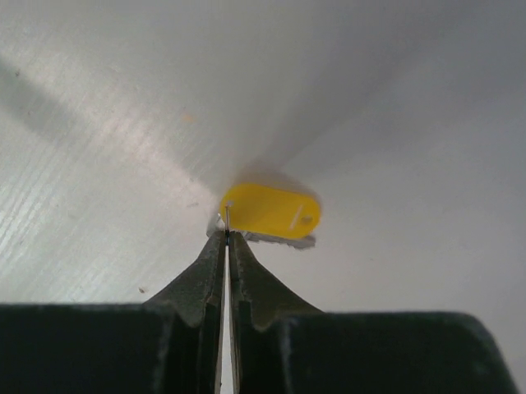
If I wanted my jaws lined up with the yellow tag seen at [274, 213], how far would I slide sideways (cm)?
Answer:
2.2 cm to the right or so.
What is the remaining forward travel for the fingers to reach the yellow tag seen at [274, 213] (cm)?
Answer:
About 1.5 cm, forward only.
